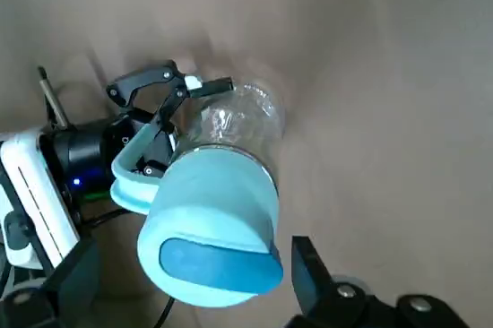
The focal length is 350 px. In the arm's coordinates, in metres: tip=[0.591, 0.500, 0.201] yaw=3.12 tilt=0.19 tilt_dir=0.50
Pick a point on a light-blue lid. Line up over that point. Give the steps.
Light-blue lid: at (211, 212)
Going straight down, the gripper lands at: (197, 242)
Offset right in the picture: about 0.009 m
Offset up in the picture: about 0.021 m
Picture right, in the arm's axes = (cos(yaw), sin(yaw)) = (cos(3.12), sin(3.12)) = (-1.000, 0.022)
Picture up, in the arm's axes = (-sin(yaw), cos(yaw)) = (-0.022, -1.000)
Move = offset right * picture right + offset up * picture up = 0.009 * (-1.000, 0.022) + 0.021 * (-0.022, -1.000) = (-0.009, -0.021) m
Target = tip + move = (0.591, 0.500) + (-0.009, -0.021) = (0.582, 0.479) m
Length of the move = sqrt((-0.009)^2 + (-0.021)^2) = 0.023 m
Already lined up (within 0.02 m)? 0.023 >= 0.02, so no
